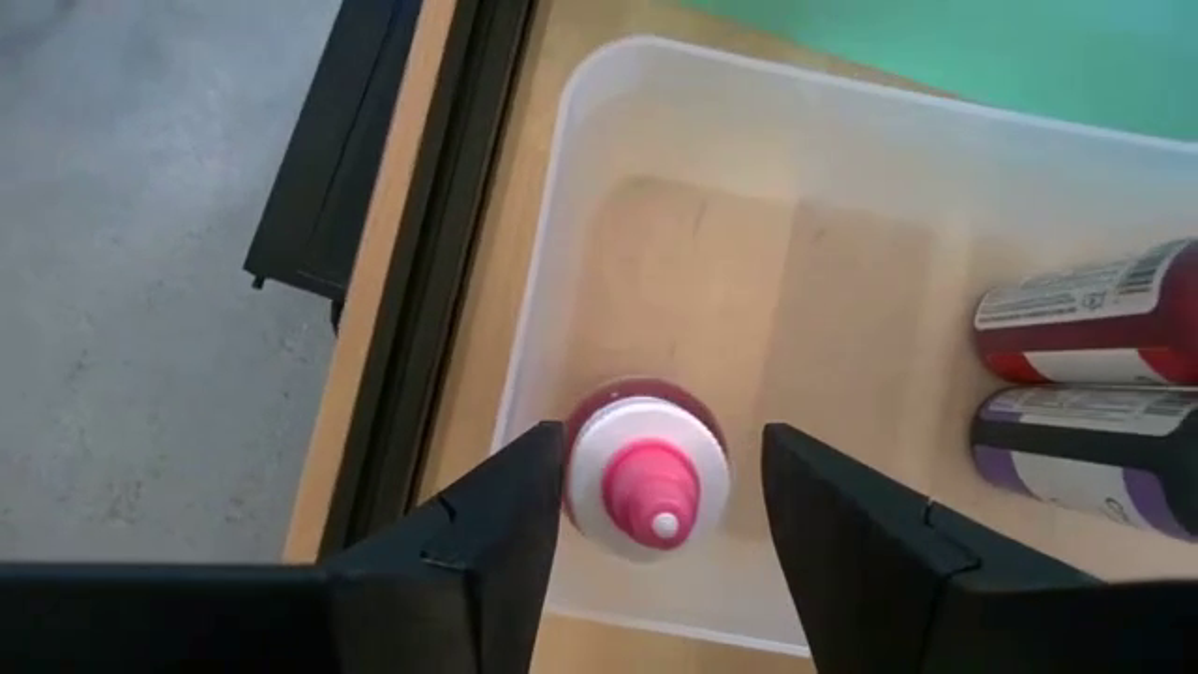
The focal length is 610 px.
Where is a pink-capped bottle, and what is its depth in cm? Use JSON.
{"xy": [646, 472], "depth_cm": 9.2}
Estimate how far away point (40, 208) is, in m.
1.026
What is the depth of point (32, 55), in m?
1.042
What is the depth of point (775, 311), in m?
0.195
